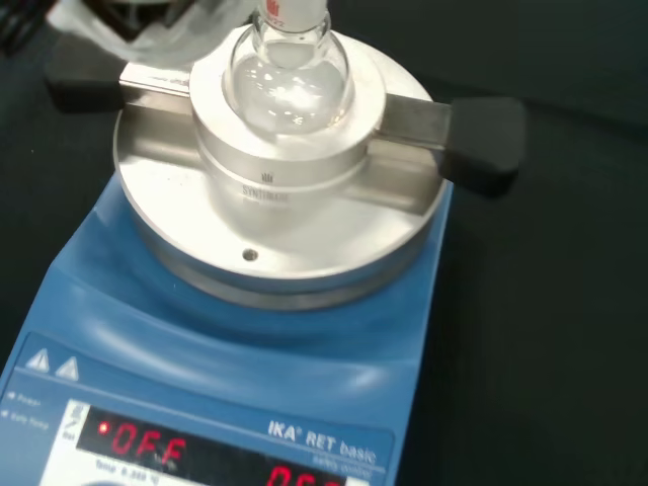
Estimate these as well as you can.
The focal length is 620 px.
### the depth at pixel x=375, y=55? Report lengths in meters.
0.298

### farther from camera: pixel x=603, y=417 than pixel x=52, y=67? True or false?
True.

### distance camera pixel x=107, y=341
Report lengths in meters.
0.245

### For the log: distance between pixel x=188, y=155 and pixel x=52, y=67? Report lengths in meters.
0.060

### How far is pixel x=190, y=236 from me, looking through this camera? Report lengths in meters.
0.238

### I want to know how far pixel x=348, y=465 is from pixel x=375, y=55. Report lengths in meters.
0.186

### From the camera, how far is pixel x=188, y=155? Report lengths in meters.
0.257

